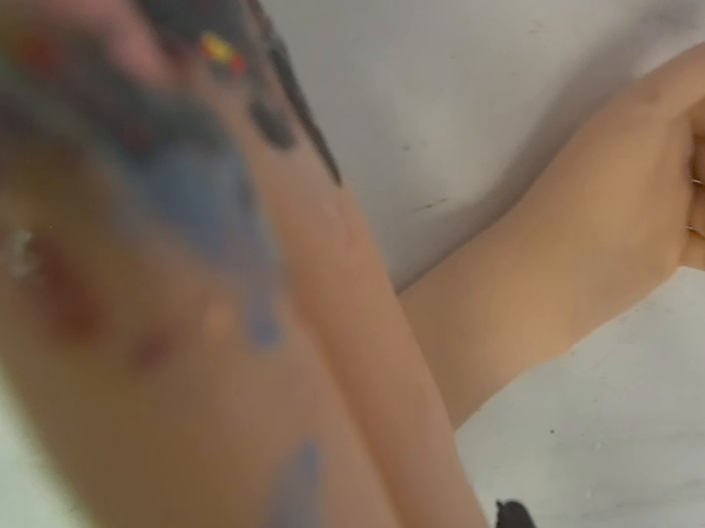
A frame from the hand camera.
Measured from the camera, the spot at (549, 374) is 25.3 cm away.
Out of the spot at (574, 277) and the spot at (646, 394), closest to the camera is the spot at (574, 277).
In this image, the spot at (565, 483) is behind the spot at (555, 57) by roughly 11.8 cm.
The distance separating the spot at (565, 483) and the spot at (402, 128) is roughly 22.8 cm.
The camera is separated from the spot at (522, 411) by 25.7 cm.
